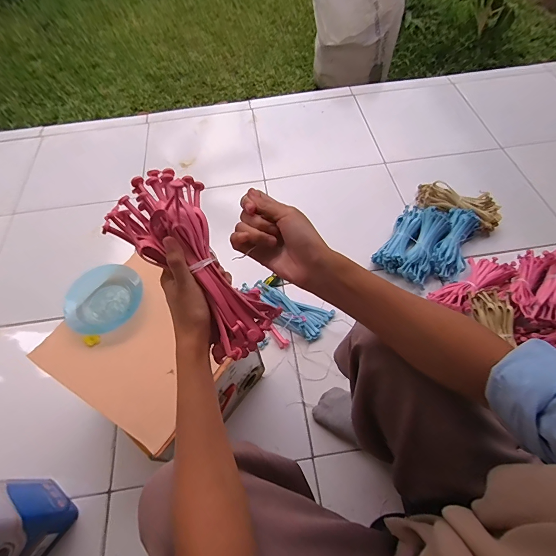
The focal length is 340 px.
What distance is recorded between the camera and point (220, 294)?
34.8 cm

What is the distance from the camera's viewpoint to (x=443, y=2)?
1.735m

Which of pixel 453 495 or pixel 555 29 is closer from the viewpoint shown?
pixel 453 495

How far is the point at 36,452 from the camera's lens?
2.713ft

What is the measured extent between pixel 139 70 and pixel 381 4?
50.24 inches

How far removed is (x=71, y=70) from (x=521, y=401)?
93.18 inches

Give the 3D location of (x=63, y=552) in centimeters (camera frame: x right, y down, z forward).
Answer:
(-38.4, 49.1, 60.0)

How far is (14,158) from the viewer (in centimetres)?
113.6

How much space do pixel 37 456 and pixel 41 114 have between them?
5.245 ft

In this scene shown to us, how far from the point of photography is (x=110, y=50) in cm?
191.9

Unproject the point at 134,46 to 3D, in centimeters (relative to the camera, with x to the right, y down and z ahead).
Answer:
(-83.2, -133.9, 194.0)

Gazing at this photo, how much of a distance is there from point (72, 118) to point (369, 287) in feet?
6.167

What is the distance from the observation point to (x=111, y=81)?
1.768 metres

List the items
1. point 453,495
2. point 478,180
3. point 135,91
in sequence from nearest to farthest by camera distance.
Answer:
point 453,495 → point 478,180 → point 135,91

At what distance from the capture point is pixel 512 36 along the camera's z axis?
5.906 feet

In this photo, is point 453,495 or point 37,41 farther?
point 37,41

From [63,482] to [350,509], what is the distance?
0.710m

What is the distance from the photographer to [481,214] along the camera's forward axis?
34.15 inches

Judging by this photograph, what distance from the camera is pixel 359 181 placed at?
101.4cm

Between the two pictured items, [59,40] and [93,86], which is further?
[59,40]

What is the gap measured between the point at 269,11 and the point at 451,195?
77.01 inches

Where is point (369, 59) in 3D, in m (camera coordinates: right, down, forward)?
(0.379, -0.902, 1.385)

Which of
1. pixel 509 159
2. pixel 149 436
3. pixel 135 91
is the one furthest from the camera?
pixel 135 91
